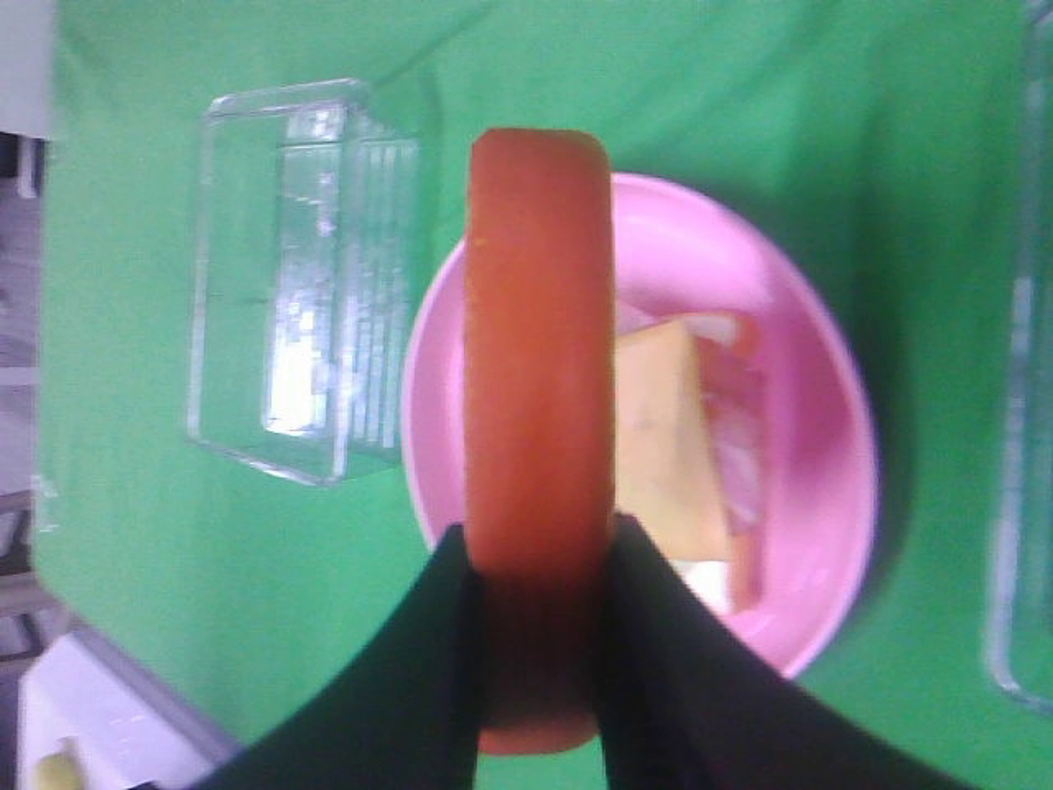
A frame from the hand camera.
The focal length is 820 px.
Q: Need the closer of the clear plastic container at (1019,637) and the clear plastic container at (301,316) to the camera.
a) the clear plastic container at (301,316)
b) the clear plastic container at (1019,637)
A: b) the clear plastic container at (1019,637)
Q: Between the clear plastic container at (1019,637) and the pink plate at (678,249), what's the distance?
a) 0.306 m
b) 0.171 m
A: b) 0.171 m
